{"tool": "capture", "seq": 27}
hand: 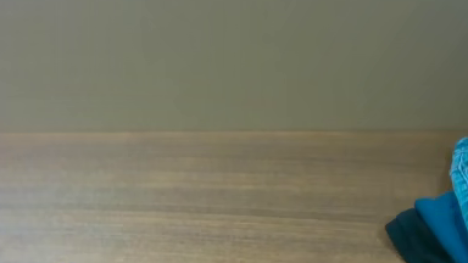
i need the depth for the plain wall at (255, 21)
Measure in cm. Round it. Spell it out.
fifty-six centimetres
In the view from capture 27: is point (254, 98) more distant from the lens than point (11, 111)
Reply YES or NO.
NO
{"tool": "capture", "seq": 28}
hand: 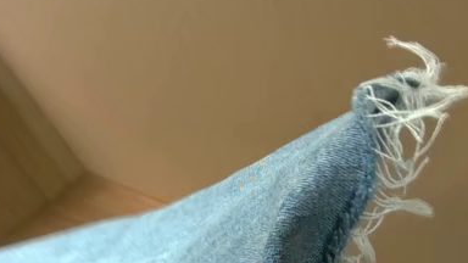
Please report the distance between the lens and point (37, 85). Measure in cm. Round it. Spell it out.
eighty centimetres
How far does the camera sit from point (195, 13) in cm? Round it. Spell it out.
thirty-five centimetres
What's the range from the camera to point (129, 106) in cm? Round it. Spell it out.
fifty-seven centimetres
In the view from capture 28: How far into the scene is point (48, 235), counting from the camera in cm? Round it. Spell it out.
eighty-six centimetres
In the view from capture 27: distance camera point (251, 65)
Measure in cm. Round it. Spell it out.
fifty-nine centimetres
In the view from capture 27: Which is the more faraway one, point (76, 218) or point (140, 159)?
point (140, 159)
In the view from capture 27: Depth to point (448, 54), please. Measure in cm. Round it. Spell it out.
fifty-one centimetres
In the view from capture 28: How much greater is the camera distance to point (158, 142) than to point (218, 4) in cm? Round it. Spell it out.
twenty-eight centimetres
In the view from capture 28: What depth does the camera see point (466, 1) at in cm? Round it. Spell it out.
nineteen centimetres
